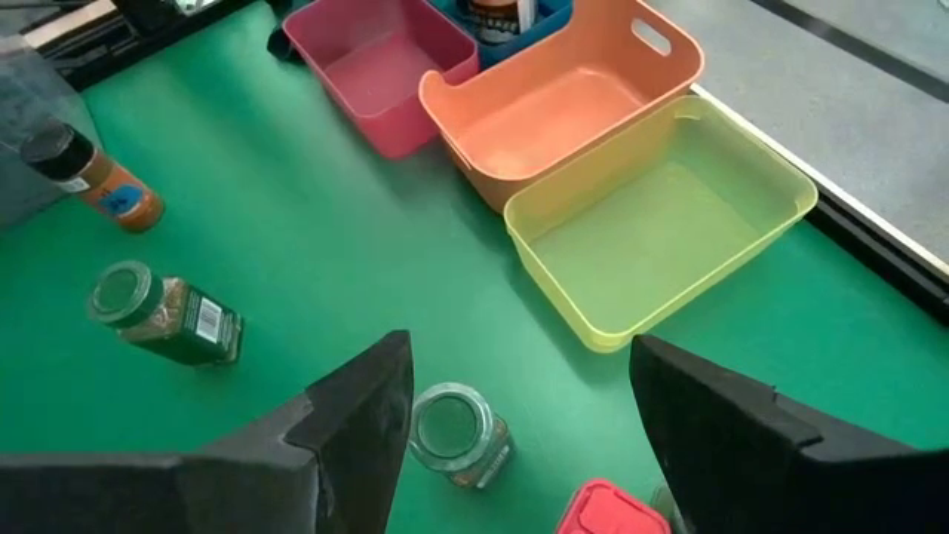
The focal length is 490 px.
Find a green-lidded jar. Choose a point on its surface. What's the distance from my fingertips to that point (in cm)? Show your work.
Where the fingertips would meet: at (527, 353), depth ≈ 10.9 cm
Green-lidded jar: at (166, 318), depth ≈ 32.3 cm
Ahead = object depth − fingertip depth = 32.3 − 10.9 = 21.4 cm
Right of the fingertips ≈ -22.1 cm
Down from the fingertips ≈ 1.4 cm
Straight-line distance = √(ahead² + right² + down²) = √(21.4² + (-22.1)² + 1.4²) = 30.8 cm
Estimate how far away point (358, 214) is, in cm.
44.3
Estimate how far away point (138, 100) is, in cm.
56.0
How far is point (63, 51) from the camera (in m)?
0.596
